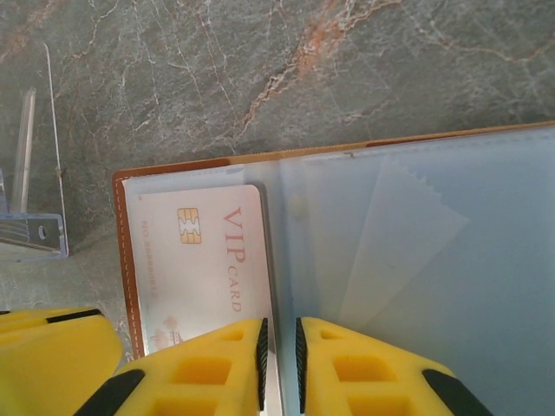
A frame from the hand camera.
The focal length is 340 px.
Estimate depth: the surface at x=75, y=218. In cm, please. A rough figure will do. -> 16 centimeters
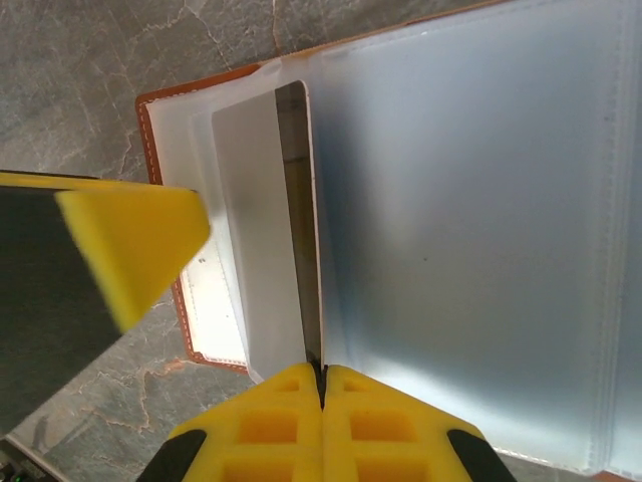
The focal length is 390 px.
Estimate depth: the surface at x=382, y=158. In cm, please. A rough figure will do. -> 9 centimeters
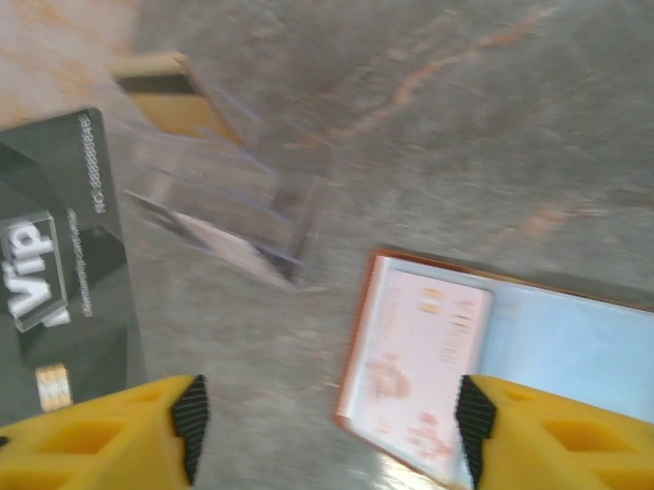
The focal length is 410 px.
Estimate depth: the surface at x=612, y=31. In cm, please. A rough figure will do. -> 18 centimeters
